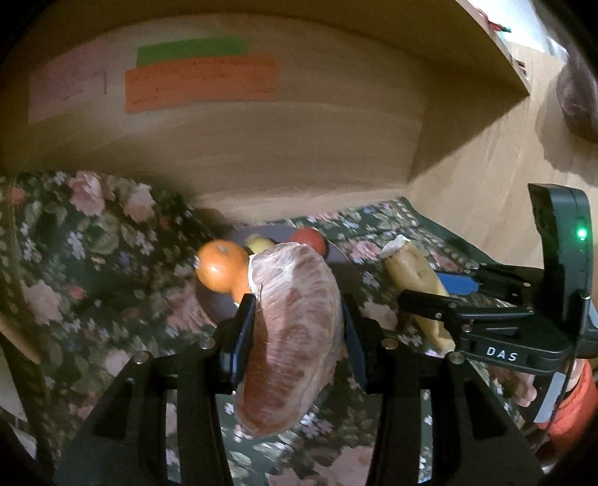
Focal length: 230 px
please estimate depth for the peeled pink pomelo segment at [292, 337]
93 mm
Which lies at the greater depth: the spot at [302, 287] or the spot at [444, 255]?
the spot at [444, 255]
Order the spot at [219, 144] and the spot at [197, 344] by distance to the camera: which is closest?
the spot at [197, 344]
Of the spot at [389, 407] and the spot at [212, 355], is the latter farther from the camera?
yep
